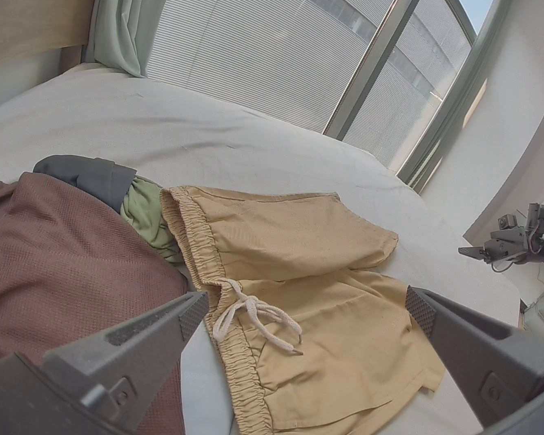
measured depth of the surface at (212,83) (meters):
1.04
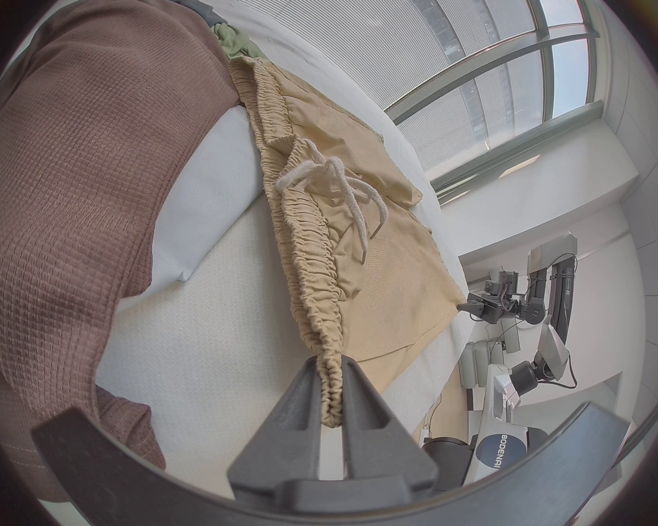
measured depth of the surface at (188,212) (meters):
0.09
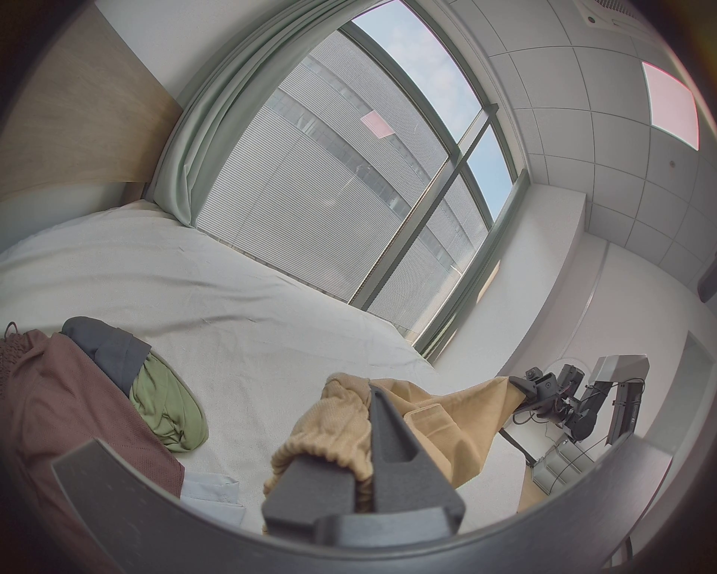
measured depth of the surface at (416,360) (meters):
1.20
